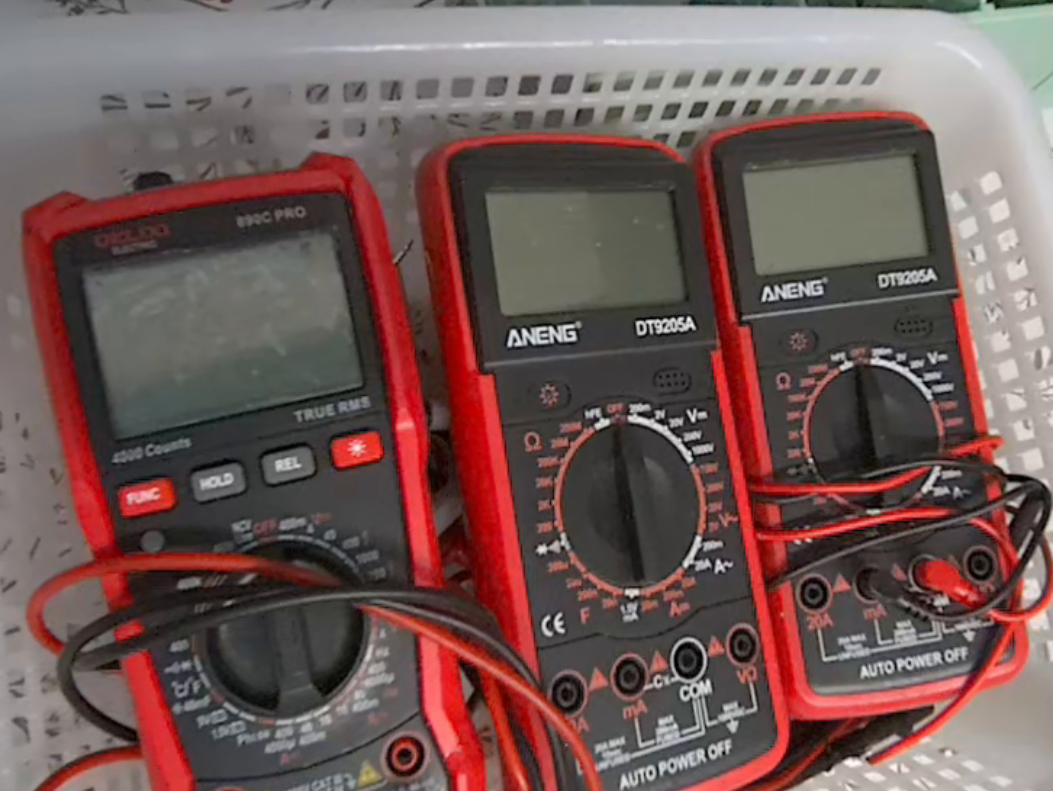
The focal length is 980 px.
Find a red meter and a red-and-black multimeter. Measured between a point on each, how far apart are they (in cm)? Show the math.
Red meter: pixel (824, 190), depth ≈ 32.7 cm
Red-and-black multimeter: pixel (563, 232), depth ≈ 28.5 cm
Difference across the image ≈ 8.7 cm
Depth difference = 32.7 - 28.5 = 4.2 cm
Total distance = √(difference across the image² + depth difference²) = √(8.7² + 4.2²) = 9.7 cm
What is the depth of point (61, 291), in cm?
22.2
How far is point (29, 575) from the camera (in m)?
0.251
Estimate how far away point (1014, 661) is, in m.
0.314
